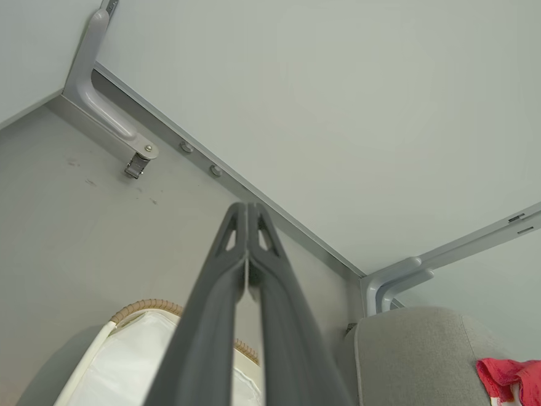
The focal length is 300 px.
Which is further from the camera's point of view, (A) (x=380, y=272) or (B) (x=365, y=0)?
(A) (x=380, y=272)

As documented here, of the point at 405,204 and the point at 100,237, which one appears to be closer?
the point at 100,237

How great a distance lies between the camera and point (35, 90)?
420 millimetres

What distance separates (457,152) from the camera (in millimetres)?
655

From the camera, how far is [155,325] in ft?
1.24

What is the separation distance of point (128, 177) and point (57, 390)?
392 mm

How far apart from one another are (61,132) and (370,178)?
0.67 m

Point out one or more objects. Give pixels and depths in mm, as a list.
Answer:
- seat [410, 359]: 578 mm
- basket [144, 307]: 357 mm
- clothing [539, 390]: 477 mm

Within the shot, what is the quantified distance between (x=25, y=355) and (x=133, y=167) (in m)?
0.35

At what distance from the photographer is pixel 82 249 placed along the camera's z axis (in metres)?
0.47

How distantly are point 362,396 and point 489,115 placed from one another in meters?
0.59

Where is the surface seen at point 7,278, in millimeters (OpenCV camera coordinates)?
(-373, 108, 382)

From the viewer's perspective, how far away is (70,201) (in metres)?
0.50

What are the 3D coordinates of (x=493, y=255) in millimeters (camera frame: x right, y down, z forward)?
(582, 137, 835)

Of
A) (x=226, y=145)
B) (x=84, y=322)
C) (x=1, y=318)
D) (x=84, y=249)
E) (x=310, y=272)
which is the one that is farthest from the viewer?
(x=310, y=272)

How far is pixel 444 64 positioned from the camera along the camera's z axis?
54.3 centimetres

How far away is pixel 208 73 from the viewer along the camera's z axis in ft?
1.95

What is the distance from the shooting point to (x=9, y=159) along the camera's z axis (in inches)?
17.97
